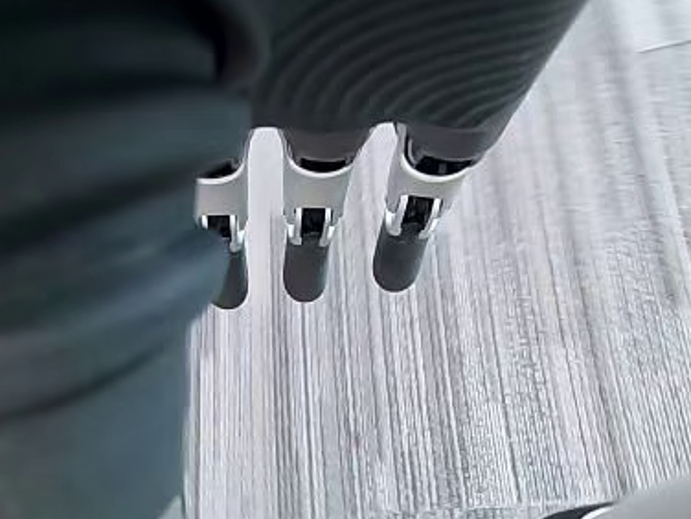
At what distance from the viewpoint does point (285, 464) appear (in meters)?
0.547

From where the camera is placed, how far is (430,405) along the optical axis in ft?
1.790

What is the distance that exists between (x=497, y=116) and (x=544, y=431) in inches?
18.85

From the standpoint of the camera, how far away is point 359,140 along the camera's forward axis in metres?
0.131

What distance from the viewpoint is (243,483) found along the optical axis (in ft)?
1.798

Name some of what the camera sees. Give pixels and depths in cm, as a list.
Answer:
- floor (467, 392): 54.5 cm

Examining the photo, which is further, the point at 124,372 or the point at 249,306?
the point at 249,306

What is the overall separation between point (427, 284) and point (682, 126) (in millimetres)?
276

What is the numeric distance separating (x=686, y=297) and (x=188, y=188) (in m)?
0.583

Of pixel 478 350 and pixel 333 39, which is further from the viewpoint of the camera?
pixel 478 350

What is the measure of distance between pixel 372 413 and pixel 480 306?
15.2cm

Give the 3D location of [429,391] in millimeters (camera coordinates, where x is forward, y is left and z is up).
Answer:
(552, -82, -131)

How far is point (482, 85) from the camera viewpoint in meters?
0.092

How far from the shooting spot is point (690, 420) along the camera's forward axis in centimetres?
50.5

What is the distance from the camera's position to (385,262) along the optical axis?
0.189 m

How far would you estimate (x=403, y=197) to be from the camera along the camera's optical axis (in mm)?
155

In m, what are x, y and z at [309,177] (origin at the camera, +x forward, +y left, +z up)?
(0.148, 0.010, 0.021)

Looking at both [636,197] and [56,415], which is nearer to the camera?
[56,415]
